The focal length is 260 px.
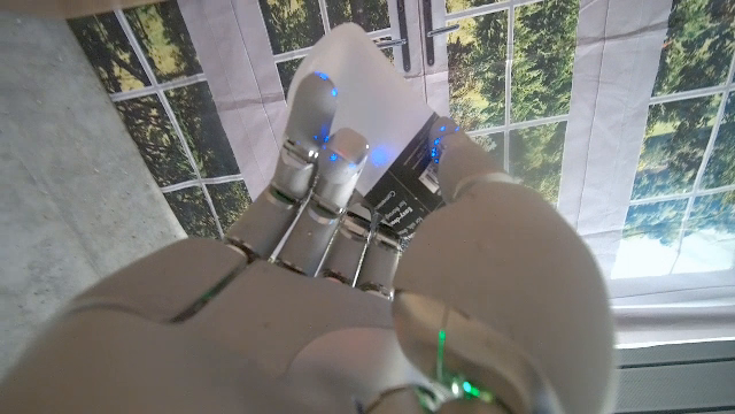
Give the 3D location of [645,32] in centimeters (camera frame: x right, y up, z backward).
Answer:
(48.9, 30.2, -45.9)

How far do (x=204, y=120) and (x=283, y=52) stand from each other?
22.7 cm

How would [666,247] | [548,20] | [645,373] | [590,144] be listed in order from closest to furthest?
[548,20]
[590,144]
[666,247]
[645,373]

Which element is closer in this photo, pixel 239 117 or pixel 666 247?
pixel 239 117

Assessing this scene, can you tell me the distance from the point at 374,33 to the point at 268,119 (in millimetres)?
270

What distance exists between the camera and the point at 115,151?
1.846 ft

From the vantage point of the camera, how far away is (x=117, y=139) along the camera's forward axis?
0.569m

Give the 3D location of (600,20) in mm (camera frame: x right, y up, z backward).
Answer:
(405, 321, -456)

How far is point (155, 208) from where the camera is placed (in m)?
0.642

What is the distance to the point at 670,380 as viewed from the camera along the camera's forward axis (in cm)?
129.4

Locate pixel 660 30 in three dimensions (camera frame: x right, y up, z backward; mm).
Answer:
(513, 304, -457)

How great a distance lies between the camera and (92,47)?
51.9cm

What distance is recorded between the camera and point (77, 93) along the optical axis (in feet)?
1.658

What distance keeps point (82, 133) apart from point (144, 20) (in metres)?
0.239

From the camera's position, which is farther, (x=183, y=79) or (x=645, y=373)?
(x=645, y=373)

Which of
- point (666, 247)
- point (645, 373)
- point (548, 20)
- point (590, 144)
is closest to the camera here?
point (548, 20)

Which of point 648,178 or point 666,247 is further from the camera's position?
point 666,247

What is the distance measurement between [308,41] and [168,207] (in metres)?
0.525

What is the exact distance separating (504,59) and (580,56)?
13.7cm

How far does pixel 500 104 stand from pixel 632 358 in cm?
161.0

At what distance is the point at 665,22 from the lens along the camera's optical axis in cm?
45.3

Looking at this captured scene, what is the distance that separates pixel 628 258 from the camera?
630 mm

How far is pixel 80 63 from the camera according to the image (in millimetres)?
514
